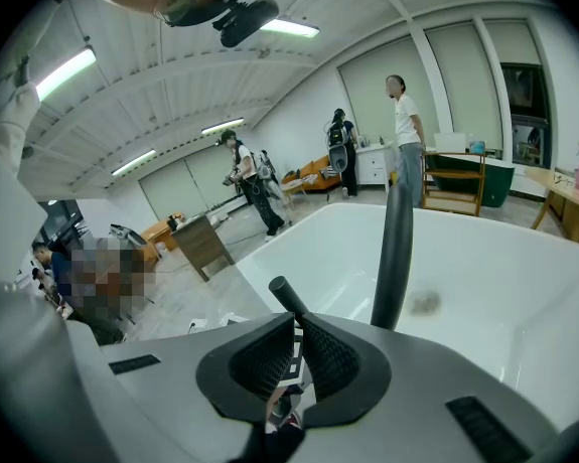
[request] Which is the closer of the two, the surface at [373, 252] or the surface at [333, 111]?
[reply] surface at [373, 252]
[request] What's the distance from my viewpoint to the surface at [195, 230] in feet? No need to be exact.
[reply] 5
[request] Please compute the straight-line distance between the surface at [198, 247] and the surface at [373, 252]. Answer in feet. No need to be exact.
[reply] 6
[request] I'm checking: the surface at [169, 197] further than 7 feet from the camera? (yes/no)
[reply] Yes.
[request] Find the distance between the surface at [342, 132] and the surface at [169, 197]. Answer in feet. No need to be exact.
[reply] 16
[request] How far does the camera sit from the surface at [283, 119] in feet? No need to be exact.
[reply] 12
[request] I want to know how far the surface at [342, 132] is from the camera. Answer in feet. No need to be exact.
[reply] 7
